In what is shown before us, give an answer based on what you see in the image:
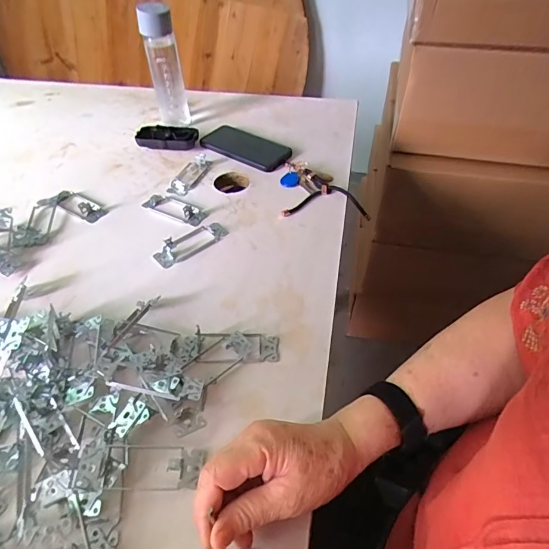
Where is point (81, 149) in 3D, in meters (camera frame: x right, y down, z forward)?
(-0.357, -0.231, 0.757)

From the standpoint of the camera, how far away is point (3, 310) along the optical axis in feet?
1.638

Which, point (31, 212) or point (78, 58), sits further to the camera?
point (78, 58)

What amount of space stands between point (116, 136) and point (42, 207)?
23.3 centimetres

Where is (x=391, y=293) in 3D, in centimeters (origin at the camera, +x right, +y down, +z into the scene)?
(31.5, 5.1, 110.6)

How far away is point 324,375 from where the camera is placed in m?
0.428

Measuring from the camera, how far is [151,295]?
50.9cm

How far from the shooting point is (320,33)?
1.331 metres

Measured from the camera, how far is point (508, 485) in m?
0.217

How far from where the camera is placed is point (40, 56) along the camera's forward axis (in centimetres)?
143.8

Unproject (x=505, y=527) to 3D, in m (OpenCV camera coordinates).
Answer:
(0.121, 0.132, 0.214)

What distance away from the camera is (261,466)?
0.308m

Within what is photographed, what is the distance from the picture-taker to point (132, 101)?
0.877 m

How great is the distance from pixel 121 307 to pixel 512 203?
0.770m

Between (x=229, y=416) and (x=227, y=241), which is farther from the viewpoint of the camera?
(x=227, y=241)

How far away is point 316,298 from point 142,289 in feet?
0.723

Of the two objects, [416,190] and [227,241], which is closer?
[227,241]

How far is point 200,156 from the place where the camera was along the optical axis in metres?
0.702

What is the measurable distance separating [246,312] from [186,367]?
0.095 meters

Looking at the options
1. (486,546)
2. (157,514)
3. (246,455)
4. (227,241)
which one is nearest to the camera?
(486,546)

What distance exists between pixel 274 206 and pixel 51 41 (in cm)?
130.1

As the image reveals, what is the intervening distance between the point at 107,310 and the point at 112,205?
0.212 metres

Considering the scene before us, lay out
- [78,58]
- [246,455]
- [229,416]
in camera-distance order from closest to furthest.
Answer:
[246,455], [229,416], [78,58]
